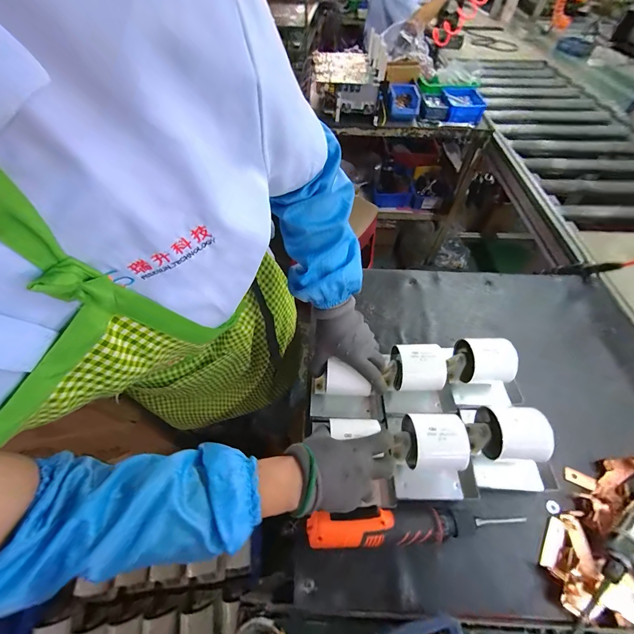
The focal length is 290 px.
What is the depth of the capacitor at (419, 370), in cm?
49.8
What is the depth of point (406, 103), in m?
1.256
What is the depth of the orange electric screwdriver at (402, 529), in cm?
40.9
